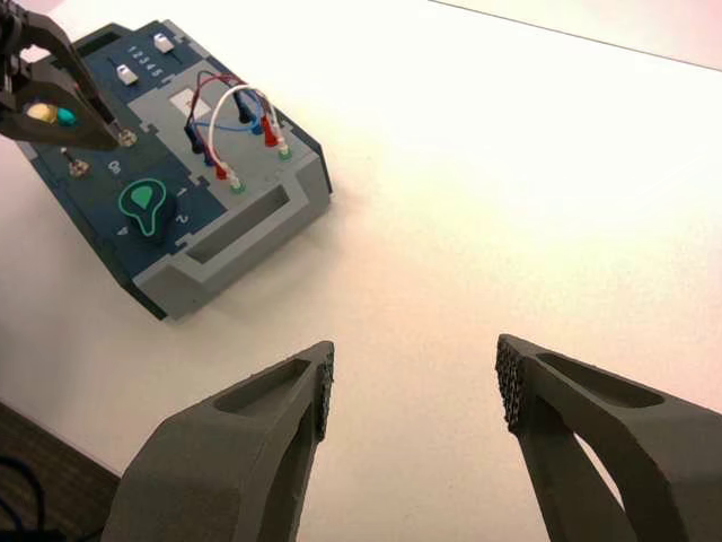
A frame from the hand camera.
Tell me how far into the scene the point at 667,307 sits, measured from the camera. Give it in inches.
17.0 inches
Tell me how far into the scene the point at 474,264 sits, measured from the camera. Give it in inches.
18.9 inches
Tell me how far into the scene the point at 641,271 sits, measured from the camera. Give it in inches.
17.8 inches
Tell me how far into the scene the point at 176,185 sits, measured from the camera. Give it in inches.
18.0 inches
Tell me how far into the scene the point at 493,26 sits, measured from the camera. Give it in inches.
25.7 inches
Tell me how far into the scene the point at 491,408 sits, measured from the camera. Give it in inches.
16.1 inches
